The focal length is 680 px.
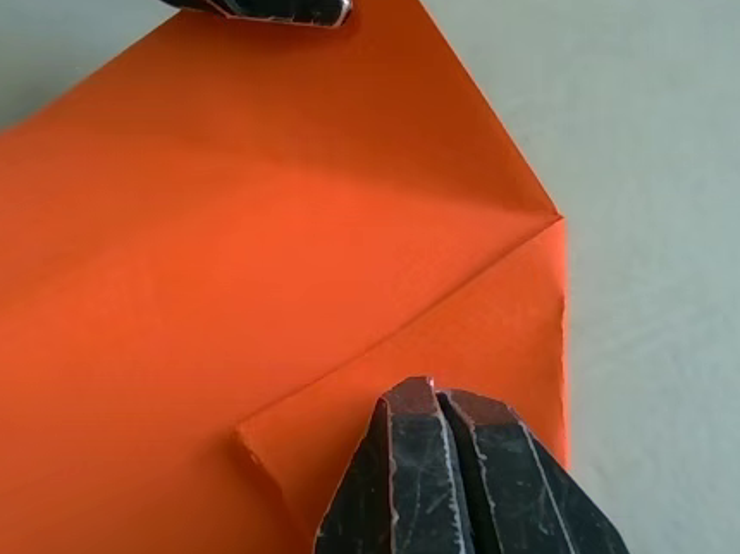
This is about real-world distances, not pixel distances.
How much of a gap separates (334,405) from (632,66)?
0.10 m

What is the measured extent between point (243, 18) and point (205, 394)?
0.223 feet

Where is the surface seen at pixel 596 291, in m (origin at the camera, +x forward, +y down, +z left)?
(0.118, 0.003, -0.040)

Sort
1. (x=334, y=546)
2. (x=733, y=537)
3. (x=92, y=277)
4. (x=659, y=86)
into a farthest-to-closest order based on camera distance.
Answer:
(x=659, y=86), (x=92, y=277), (x=733, y=537), (x=334, y=546)

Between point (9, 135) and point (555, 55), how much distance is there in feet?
0.38

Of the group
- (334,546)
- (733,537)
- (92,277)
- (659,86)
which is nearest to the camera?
(334,546)

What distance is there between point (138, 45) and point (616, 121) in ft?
0.33

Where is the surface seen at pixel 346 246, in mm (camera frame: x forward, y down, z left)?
(123, -5, 4)

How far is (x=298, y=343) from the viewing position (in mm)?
113

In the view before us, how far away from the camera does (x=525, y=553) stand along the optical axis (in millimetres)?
60

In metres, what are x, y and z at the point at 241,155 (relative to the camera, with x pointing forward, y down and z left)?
(0.130, -0.023, 0.024)

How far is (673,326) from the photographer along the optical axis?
0.11m

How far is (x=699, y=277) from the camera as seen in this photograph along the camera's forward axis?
0.12 m

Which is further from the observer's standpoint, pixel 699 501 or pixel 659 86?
pixel 659 86

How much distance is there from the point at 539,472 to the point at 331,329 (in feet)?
0.17

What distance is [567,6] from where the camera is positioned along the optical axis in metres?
0.17

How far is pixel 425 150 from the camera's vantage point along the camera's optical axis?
5.21 inches

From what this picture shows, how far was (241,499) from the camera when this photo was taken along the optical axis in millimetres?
97

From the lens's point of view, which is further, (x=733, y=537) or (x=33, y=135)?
(x=33, y=135)

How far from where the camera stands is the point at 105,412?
106mm

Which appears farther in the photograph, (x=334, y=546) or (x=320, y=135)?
(x=320, y=135)

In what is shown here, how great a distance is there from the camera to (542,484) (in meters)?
0.07
